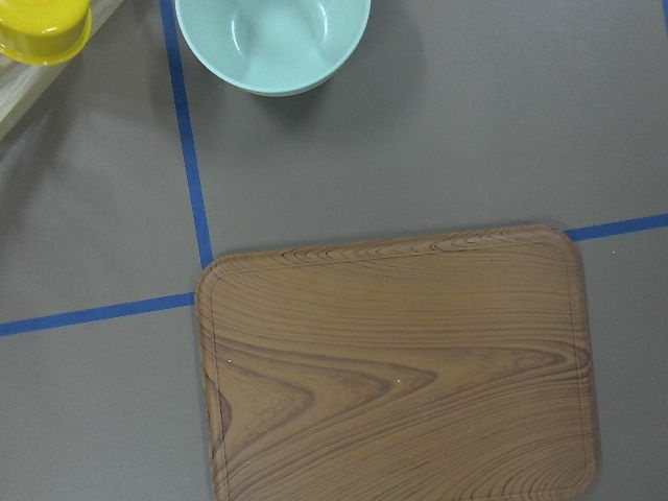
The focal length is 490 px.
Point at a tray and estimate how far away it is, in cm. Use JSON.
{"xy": [407, 370], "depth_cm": 36.5}
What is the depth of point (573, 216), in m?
0.387
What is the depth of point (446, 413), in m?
0.364
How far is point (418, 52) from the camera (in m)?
0.390
